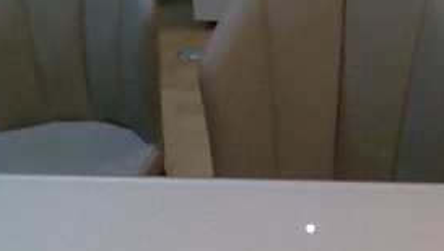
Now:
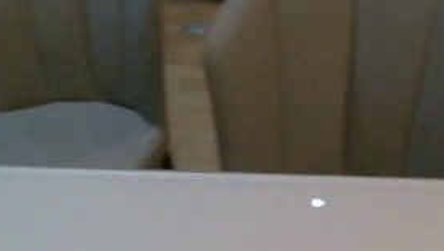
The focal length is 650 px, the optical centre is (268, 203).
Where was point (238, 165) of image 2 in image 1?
[232, 174]
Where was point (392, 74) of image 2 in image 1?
[380, 89]
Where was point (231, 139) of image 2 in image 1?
[225, 154]
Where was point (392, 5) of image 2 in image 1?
[379, 24]
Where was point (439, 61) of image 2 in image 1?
[424, 76]
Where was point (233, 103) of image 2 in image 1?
[227, 117]
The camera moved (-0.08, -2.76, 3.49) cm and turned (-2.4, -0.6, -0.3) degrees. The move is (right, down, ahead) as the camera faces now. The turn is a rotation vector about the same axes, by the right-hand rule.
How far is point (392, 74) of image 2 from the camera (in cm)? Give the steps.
Match in image 1: (380, 89)
Lens distortion: small
Corrected for the turn = (380, 89) rotated by (2.4, 0.6, 0.3) degrees = (389, 61)
Parallax in y = 61 − 74 = -13 px
Pixels from centre = 61 − 203 = -142 px
Depth = (focal length × move down − pixels from centre × move ahead) ÷ parallax = (650 × (-2.76) − (-142) × 3.49) ÷ (-13) = (-1794 − (-495.58)) ÷ (-13) = -1298.42 ÷ (-13) = 99.9 cm
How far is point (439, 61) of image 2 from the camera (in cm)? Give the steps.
Match in image 1: (424, 76)
Lens distortion: small
Corrected for the turn = (424, 76) rotated by (2.4, 0.6, 0.3) degrees = (433, 48)
Parallax in y = 48 − 61 = -13 px
Pixels from centre = 48 − 203 = -155 px
Depth = (focal length × move down − pixels from centre × move ahead) ÷ parallax = (650 × (-2.76) − (-155) × 3.49) ÷ (-13) = (-1794 − (-540.95)) ÷ (-13) = -1253.05 ÷ (-13) = 96.4 cm
